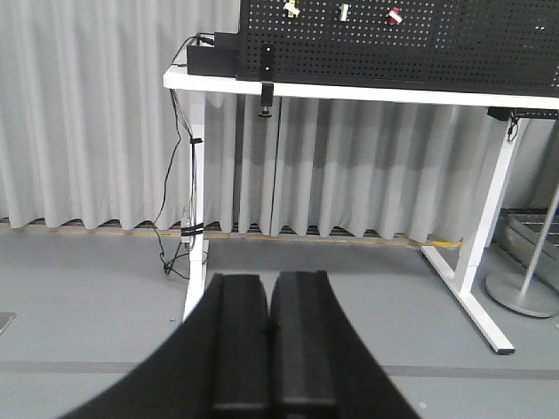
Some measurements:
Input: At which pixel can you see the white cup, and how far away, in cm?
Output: Not found
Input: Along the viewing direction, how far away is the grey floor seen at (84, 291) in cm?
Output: 161
